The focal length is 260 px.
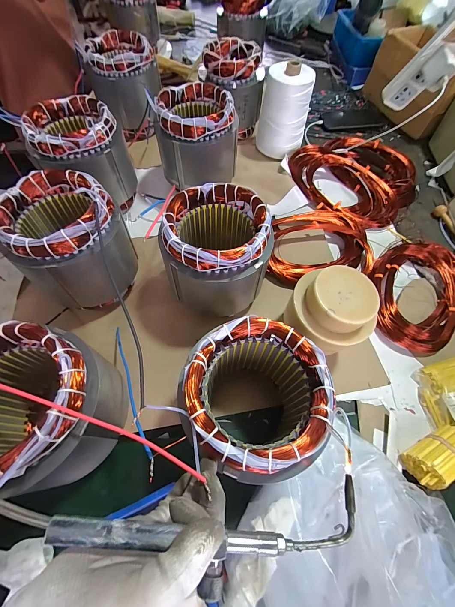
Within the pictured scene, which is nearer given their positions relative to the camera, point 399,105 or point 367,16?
point 399,105

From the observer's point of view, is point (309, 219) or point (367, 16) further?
point (367, 16)

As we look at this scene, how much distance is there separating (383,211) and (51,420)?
66.3 centimetres

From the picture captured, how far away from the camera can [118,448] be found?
0.35 m

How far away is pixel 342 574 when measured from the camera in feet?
0.89

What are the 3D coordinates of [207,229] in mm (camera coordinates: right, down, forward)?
(-31, -116, 417)

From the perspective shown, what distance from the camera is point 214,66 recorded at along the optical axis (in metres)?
0.59

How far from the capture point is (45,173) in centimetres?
36.3

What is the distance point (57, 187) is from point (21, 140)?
878 millimetres

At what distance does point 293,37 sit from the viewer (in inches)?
42.99

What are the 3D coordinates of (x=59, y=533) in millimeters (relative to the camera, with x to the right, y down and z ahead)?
(-97, 134, 153)

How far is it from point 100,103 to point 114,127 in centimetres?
4.6

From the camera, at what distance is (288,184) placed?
0.60 meters

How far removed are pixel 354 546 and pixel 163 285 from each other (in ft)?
1.41

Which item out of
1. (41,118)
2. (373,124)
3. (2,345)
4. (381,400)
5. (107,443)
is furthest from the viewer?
(373,124)

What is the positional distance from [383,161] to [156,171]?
0.59 meters

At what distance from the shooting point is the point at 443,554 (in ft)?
0.95

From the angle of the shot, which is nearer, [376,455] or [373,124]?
[376,455]

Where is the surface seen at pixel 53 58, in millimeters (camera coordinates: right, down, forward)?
(-551, -775, 838)

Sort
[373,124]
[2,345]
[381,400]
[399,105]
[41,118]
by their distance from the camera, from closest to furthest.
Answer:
[2,345] < [381,400] < [41,118] < [399,105] < [373,124]

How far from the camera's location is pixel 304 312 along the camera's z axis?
0.35 m

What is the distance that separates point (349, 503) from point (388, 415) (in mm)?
247

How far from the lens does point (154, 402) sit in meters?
0.38
